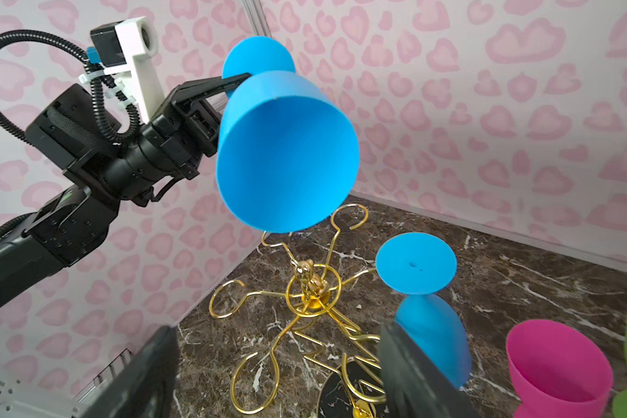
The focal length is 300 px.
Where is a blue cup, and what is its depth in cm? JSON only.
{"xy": [301, 193], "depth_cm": 18.2}
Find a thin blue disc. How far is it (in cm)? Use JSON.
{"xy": [416, 261], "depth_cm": 31.5}
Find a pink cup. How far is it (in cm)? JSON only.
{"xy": [557, 365], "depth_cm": 35.2}
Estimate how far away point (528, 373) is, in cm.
36.0
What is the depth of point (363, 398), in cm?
48.4
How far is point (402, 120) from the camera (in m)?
0.72
